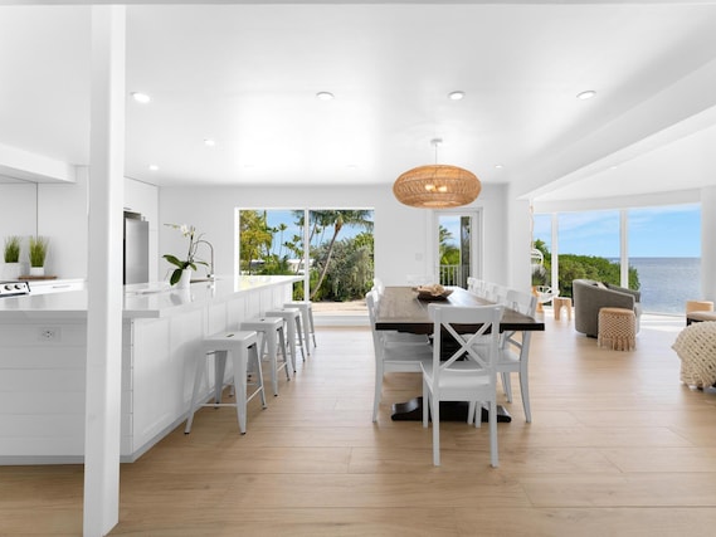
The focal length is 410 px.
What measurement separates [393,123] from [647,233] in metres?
11.8

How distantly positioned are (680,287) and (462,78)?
2128 centimetres

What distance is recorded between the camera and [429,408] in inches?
116

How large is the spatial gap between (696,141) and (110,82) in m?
5.62

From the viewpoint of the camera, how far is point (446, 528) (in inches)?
68.3

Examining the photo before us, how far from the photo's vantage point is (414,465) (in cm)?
226

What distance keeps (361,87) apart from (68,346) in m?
2.58

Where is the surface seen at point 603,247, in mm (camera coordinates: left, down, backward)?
(-6067, -527, -9826)

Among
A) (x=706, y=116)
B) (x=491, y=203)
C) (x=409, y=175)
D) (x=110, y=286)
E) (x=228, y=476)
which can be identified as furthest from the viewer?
(x=491, y=203)

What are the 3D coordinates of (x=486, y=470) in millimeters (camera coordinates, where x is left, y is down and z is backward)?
(-698, 1098, -2185)

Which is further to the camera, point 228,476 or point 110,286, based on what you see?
point 228,476

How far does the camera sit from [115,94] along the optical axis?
1772mm

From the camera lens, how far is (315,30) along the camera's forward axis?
2394mm

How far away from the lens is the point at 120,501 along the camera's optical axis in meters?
2.01

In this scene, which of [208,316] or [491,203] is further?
[491,203]

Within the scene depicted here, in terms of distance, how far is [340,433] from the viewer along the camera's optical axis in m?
2.71

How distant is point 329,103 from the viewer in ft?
11.4

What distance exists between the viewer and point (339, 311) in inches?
303

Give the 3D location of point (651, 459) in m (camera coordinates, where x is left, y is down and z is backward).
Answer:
(-1.68, 1.09, -2.26)

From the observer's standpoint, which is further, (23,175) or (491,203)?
(491,203)

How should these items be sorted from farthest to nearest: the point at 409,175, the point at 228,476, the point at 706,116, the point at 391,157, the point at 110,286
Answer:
the point at 391,157 → the point at 409,175 → the point at 706,116 → the point at 228,476 → the point at 110,286

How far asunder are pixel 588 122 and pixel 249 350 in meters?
3.91

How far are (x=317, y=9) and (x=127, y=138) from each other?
10.7 feet
